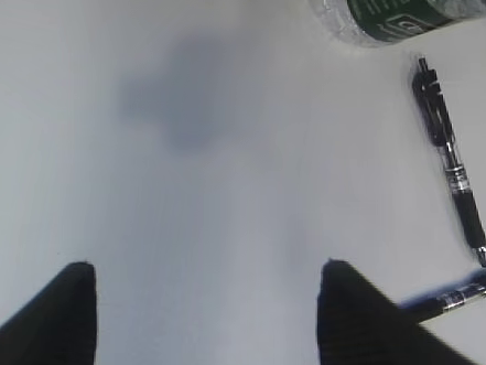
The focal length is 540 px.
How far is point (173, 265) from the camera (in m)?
0.30
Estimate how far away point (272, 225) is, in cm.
32.3
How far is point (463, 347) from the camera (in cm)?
37.1
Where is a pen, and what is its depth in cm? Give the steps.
Pixel: (427, 88)
Endpoints: (418, 61), (479, 262)
Size in the image = sqrt((479 - 418)^2 + (262 - 61)^2) = 210 px
Actual size ≈ 14.4 cm
Distance from the camera = focal length * actual size / size in the image = 540 * 14.4 / 210 = 37.0 cm
